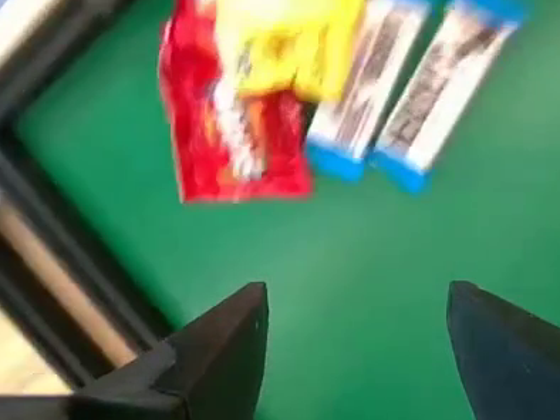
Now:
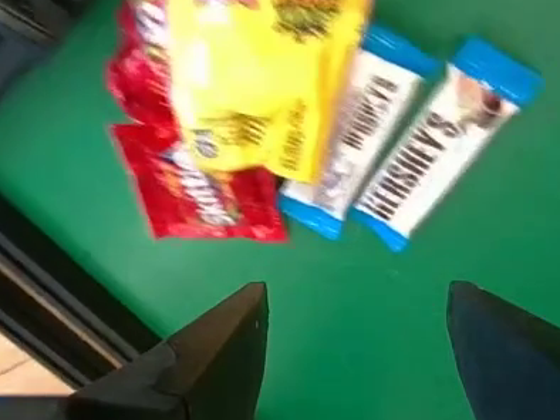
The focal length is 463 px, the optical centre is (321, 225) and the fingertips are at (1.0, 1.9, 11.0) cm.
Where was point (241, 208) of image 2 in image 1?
[269, 154]
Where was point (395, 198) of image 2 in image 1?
[409, 135]
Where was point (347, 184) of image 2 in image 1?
[366, 121]
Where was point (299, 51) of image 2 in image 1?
out of view
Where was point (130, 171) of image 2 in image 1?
[172, 123]
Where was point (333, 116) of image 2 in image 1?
[354, 42]
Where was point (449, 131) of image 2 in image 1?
[455, 59]
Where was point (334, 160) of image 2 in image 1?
[355, 93]
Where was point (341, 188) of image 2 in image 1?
[361, 126]
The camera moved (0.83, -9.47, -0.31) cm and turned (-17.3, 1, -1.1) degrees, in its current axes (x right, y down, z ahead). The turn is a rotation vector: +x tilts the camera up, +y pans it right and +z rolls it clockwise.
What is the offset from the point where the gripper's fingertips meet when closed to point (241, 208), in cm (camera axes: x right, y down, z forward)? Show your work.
Match in image 1: (269, 154)
Lens distortion: small
Corrected for the turn = (269, 154) rotated by (17.3, -1, 1.1) degrees = (258, -3)
Disparity in y = -3 - 208 = -211 px
Pixels from centre = -3 - 225 = -228 px
Depth = (focal length * move down - pixels from centre * move ahead) / disparity = (463 * (-9.47) - (-228) * (-0.31)) / (-211) = (-4384.61 - 70.68) / (-211) = -4455.29 / (-211) = 21.1 cm
Right of the camera = (x - centre x) * depth / focal length = (241 - 321) * 21.1 / 463 = -3.6 cm
Down from the camera = (y - centre y) * depth / focal length = (208 - 225) * 21.1 / 463 = -0.8 cm
From the fingertips = (right, down, depth) - fingertips = (-3.6, -0.8, 21.1) - (1.0, 1.9, 11.0) = (-4.6, -2.7, 10.1) cm
Would the fingertips close on that exact spot? no
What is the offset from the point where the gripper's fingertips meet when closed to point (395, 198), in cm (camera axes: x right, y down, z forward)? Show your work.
Match in image 1: (409, 135)
Lens distortion: small
Corrected for the turn = (409, 135) rotated by (17.3, -1, 1.1) degrees = (413, -22)
Disparity in y = -22 - 198 = -220 px
Pixels from centre = -22 - 225 = -247 px
Depth = (focal length * move down - pixels from centre * move ahead) / disparity = (463 * (-9.47) - (-247) * (-0.31)) / (-220) = (-4384.61 - 76.57) / (-220) = -4461.18 / (-220) = 20.3 cm
Right of the camera = (x - centre x) * depth / focal length = (395 - 321) * 20.3 / 463 = 3.2 cm
Down from the camera = (y - centre y) * depth / focal length = (198 - 225) * 20.3 / 463 = -1.2 cm
From the fingertips = (right, down, depth) - fingertips = (3.2, -1.2, 20.3) - (1.0, 1.9, 11.0) = (2.2, -3.1, 9.3) cm
Would the fingertips close on that exact spot? no
